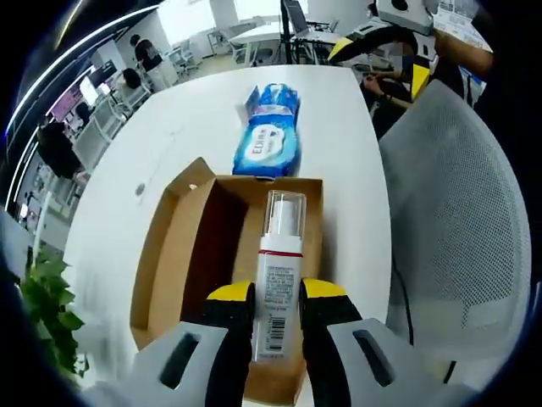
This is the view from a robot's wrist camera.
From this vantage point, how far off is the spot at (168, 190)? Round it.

12in.

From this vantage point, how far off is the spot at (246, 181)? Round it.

10in.

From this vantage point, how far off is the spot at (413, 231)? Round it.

9in.

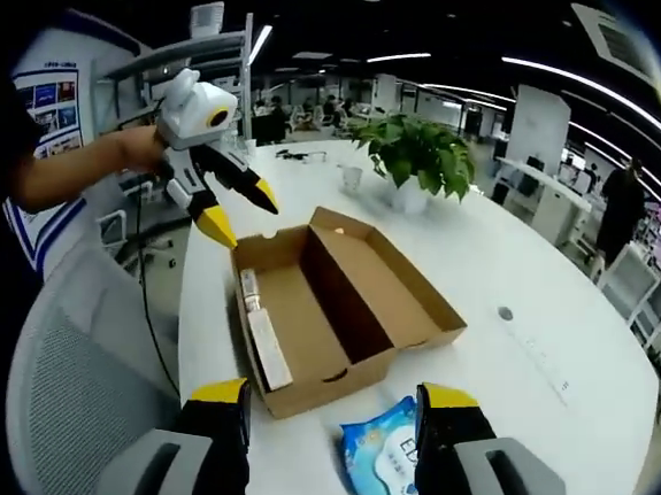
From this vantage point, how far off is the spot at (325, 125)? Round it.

225in.

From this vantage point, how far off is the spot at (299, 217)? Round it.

26in.

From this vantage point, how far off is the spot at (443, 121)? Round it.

202in.

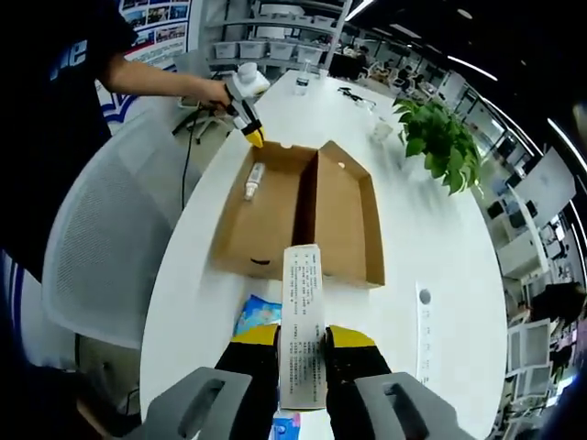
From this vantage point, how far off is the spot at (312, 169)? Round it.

17in.

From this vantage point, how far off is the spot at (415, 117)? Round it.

16in.

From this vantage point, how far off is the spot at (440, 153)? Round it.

17in.

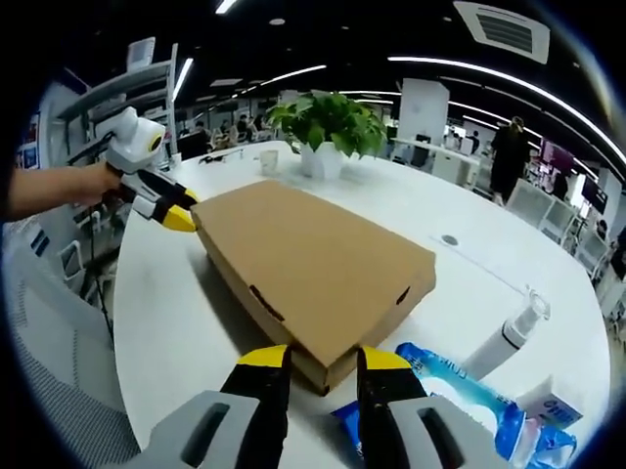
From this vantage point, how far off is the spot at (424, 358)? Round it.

6in.

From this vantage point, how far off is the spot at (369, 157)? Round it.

41in.

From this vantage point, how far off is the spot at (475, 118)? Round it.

148in.

